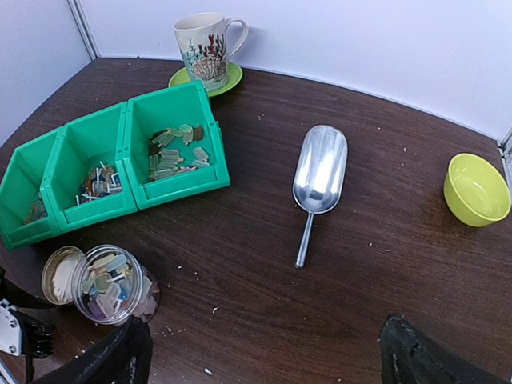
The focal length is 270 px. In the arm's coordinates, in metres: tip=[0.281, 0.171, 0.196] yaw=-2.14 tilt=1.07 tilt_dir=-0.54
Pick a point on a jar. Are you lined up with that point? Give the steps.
Jar: pixel (113, 288)
Where the gripper would land if it went straight down: (273, 355)
Error right in the image ≈ -0.161 m
Error up in the image ≈ 0.054 m
Image right, in the arm's axes = (cos(yaw), sin(yaw)) = (cos(-2.14), sin(-2.14)) = (-0.539, -0.842)
Image up, in the arm's axes = (-sin(yaw), cos(yaw)) = (0.842, -0.539)
Move = error right · image right + error up · image up = -0.161 · (-0.539, -0.842) + 0.054 · (0.842, -0.539) = (0.132, 0.106) m
New position = tip + move = (0.281, 0.171) + (0.132, 0.106) = (0.413, 0.277) m
Distance to move = √(0.132² + 0.106²) = 0.169 m
Lined up (within 0.02 m)? 0.169 ≥ 0.02, so no
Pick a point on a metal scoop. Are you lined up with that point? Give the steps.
Metal scoop: pixel (322, 160)
Where the gripper would land if it went straight down: (273, 355)
Error right in the image ≈ 0.065 m
Error up in the image ≈ 0.206 m
Image right, in the arm's axes = (cos(yaw), sin(yaw)) = (cos(-2.14), sin(-2.14)) = (-0.539, -0.842)
Image up, in the arm's axes = (-sin(yaw), cos(yaw)) = (0.842, -0.539)
Move = error right · image right + error up · image up = 0.065 · (-0.539, -0.842) + 0.206 · (0.842, -0.539) = (0.138, -0.166) m
New position = tip + move = (0.281, 0.171) + (0.138, -0.166) = (0.419, 0.005) m
Distance to move = √(0.138² + (-0.166)²) = 0.216 m
Lined up (within 0.02 m)? 0.216 ≥ 0.02, so no
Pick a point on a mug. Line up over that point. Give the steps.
Mug: pixel (200, 32)
Where the gripper would land if it went straight down: (273, 355)
Error right in the image ≈ -0.100 m
Error up in the image ≈ 0.427 m
Image right, in the arm's axes = (cos(yaw), sin(yaw)) = (cos(-2.14), sin(-2.14)) = (-0.539, -0.842)
Image up, in the arm's axes = (-sin(yaw), cos(yaw)) = (0.842, -0.539)
Move = error right · image right + error up · image up = -0.100 · (-0.539, -0.842) + 0.427 · (0.842, -0.539) = (0.413, -0.146) m
New position = tip + move = (0.281, 0.171) + (0.413, -0.146) = (0.694, 0.025) m
Distance to move = √(0.413² + (-0.146)²) = 0.438 m
Lined up before moving (within 0.02 m)? 0.438 ≥ 0.02, so no
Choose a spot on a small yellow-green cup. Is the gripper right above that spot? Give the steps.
Small yellow-green cup: pixel (477, 195)
Where the gripper would land if it went straight down: (273, 355)
Error right in the image ≈ 0.317 m
Error up in the image ≈ 0.173 m
Image right, in the arm's axes = (cos(yaw), sin(yaw)) = (cos(-2.14), sin(-2.14)) = (-0.539, -0.842)
Image up, in the arm's axes = (-sin(yaw), cos(yaw)) = (0.842, -0.539)
Move = error right · image right + error up · image up = 0.317 · (-0.539, -0.842) + 0.173 · (0.842, -0.539) = (-0.025, -0.360) m
New position = tip + move = (0.281, 0.171) + (-0.025, -0.360) = (0.256, -0.189) m
Distance to move = √((-0.025)² + (-0.360)²) = 0.361 m
Lined up (within 0.02 m)? 0.361 ≥ 0.02, so no
